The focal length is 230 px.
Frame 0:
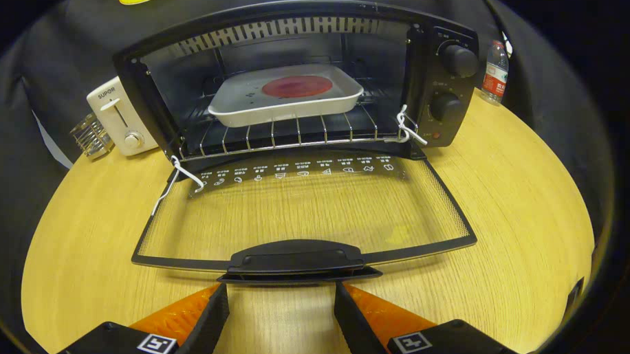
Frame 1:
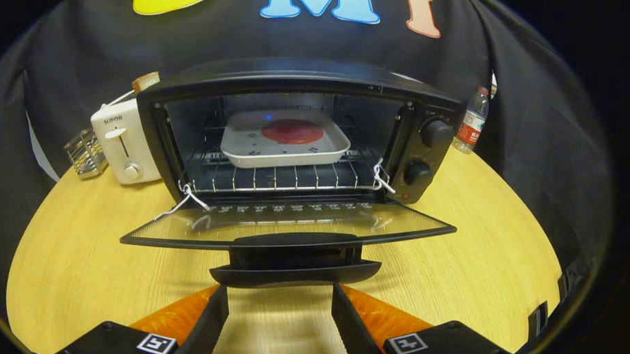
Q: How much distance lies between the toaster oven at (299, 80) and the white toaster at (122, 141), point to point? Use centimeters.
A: 27
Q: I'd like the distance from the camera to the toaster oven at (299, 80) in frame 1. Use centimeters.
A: 17
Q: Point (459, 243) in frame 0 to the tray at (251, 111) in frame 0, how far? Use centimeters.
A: 20
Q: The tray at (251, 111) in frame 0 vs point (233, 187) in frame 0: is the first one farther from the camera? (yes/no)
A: no
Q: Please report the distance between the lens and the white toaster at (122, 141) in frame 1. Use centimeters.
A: 24
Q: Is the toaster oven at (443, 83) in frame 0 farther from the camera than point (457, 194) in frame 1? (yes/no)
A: no
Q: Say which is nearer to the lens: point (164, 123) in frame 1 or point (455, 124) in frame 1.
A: point (164, 123) in frame 1
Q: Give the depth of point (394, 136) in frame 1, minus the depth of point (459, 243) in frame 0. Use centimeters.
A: 12
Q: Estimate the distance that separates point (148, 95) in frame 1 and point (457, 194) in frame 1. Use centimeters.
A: 46
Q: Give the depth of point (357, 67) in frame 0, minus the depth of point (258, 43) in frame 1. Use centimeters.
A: -22
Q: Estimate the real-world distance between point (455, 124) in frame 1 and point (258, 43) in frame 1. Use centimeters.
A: 59
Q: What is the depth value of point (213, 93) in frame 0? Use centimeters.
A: 30
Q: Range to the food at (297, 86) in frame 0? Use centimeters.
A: 24
